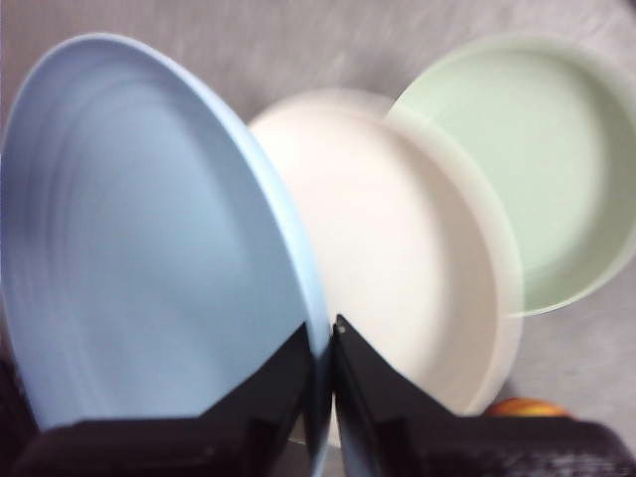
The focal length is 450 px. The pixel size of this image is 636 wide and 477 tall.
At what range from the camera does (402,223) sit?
24.1 centimetres

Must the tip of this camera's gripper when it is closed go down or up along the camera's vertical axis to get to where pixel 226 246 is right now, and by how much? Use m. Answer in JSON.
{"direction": "up", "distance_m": 0.024}

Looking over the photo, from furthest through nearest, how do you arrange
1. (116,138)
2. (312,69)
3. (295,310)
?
(312,69) > (116,138) > (295,310)

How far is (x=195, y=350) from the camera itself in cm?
17.9

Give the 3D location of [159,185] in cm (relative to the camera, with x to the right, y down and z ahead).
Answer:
(-6.3, -2.1, 17.3)

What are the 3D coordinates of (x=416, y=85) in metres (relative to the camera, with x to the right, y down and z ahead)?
(0.068, -0.115, 0.338)

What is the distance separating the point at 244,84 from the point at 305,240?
1.062ft

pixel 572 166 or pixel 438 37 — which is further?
pixel 438 37

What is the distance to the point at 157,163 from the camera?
17.0cm

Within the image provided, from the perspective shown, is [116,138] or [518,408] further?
[518,408]

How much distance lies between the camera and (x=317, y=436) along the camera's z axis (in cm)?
10.9

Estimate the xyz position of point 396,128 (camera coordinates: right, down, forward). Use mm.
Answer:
(34, -53, 218)

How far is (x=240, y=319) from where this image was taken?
16.0 cm

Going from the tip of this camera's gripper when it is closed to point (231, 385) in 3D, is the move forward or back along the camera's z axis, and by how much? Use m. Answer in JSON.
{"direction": "forward", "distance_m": 0.035}

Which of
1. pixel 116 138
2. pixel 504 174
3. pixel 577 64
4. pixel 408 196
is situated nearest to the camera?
pixel 116 138

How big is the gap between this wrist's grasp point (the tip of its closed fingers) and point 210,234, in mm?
58

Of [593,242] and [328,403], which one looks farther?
[593,242]

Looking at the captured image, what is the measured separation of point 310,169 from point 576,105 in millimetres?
200

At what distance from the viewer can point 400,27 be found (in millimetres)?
464

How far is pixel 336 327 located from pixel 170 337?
0.314ft

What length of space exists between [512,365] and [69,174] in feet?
1.212

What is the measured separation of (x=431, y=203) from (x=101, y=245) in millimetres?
156

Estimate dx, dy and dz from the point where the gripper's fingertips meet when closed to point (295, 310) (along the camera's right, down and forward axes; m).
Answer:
(-0.009, -0.005, 0.008)

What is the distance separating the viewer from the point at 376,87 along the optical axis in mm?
448

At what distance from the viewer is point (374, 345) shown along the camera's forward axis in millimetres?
265

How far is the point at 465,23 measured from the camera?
44.8 cm

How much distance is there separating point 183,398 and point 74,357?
0.074 metres
